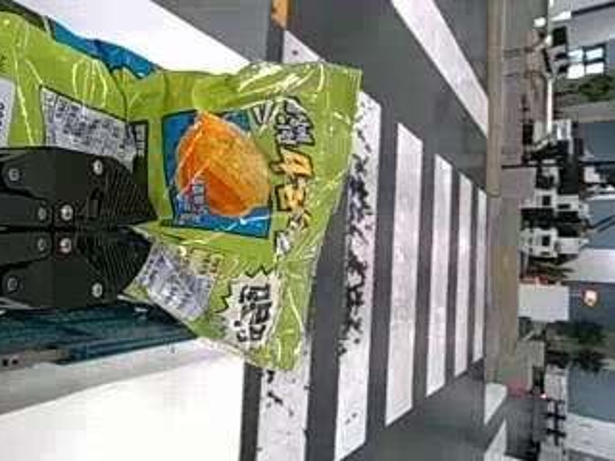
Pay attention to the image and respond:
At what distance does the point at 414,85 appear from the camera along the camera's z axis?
3496mm

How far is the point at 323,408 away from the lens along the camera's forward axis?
2.317 meters

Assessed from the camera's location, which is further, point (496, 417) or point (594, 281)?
point (594, 281)

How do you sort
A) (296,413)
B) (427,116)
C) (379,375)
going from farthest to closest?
(427,116)
(379,375)
(296,413)

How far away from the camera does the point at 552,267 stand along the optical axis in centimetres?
916.4

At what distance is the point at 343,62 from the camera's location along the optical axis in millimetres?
2468

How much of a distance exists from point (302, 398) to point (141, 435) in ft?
5.853

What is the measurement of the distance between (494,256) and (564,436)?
9.070 metres

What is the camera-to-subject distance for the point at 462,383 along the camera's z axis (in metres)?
4.885

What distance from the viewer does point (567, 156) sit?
819.8 centimetres

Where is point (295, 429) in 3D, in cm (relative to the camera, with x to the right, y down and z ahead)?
(-6.7, 100.1, 209.0)

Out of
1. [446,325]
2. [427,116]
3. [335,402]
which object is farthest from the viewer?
[446,325]

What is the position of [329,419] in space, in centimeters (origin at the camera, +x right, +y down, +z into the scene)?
(12.0, 107.4, 237.1)

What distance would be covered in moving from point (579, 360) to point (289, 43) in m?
13.630

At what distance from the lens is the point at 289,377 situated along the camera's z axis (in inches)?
80.50

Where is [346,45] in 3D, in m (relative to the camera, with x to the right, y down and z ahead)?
(0.231, -1.115, 2.512)

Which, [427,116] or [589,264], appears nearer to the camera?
[427,116]

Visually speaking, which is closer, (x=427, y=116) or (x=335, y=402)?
(x=335, y=402)

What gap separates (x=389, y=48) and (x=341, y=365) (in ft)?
7.323

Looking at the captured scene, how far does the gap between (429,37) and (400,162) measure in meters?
1.409

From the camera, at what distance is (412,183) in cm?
348.0

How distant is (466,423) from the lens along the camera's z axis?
506.8 cm

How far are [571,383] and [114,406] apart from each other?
14626mm
